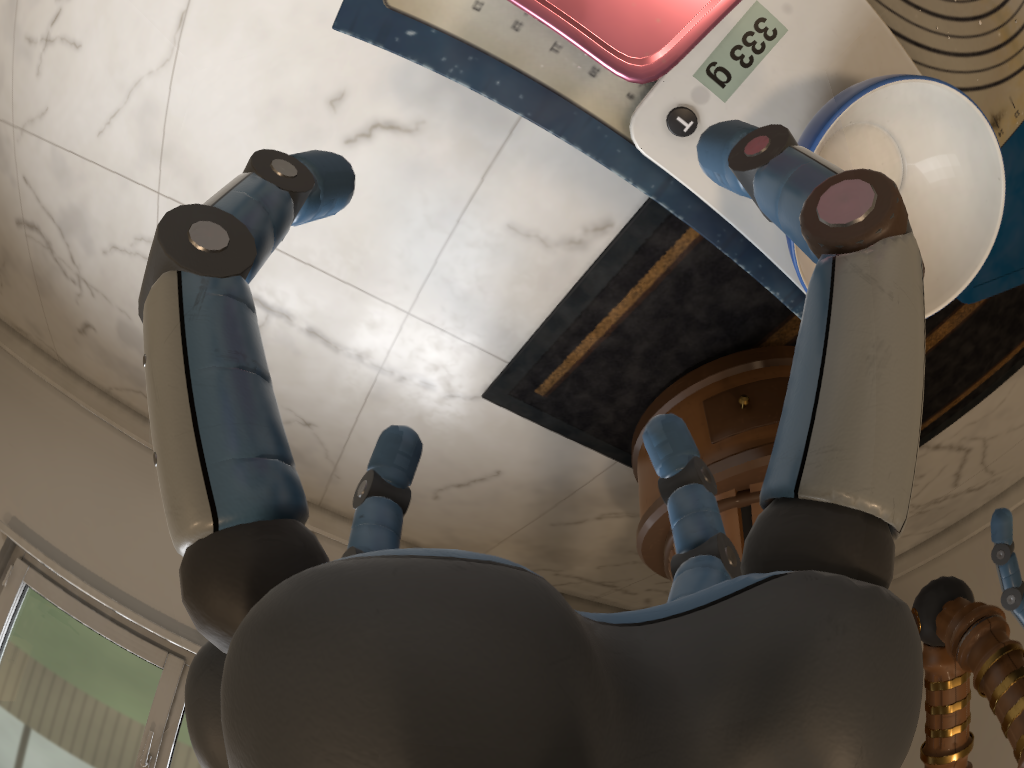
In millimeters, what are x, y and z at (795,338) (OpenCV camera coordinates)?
(570, -92, 811)

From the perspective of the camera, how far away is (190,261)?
66 mm

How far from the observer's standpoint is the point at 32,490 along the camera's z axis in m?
0.943

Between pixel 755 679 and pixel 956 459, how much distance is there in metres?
1.753

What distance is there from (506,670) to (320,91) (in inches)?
31.42

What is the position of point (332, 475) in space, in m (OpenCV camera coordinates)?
(-0.574, 0.293, 1.389)

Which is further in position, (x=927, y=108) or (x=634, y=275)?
(x=634, y=275)

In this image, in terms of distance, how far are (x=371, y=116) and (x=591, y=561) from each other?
5.082 feet

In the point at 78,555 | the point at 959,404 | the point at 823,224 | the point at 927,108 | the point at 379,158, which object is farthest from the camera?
the point at 78,555

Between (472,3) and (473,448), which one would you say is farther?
(473,448)

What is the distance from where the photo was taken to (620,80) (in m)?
0.220

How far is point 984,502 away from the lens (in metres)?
1.179

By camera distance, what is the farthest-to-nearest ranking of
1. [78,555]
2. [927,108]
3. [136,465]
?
[136,465], [78,555], [927,108]

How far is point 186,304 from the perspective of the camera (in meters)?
0.062

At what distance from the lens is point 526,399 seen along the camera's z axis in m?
1.024

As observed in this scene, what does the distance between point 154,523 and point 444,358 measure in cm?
120.2

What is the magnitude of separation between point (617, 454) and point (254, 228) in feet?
3.649

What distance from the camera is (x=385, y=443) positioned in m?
0.201

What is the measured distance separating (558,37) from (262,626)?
279 mm

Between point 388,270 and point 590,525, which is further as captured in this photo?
point 590,525

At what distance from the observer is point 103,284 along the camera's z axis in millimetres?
910

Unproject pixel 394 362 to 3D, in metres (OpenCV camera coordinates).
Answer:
(-0.258, -0.047, 0.997)

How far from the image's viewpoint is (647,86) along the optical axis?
21.9cm
